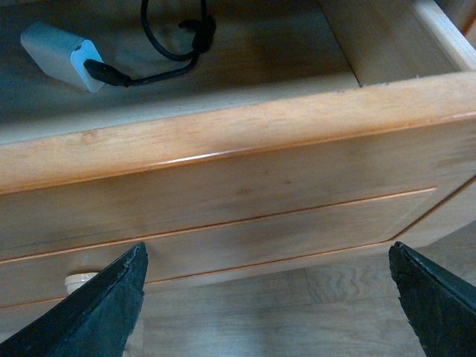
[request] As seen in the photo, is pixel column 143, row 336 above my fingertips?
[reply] No.
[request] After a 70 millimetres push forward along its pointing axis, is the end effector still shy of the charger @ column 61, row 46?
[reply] yes
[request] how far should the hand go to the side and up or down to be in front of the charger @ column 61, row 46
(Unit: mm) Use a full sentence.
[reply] The alignment correction needed for the charger @ column 61, row 46 in the gripper frame is 132 millimetres to the left and 49 millimetres up.
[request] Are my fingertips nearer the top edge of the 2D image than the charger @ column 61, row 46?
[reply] No.
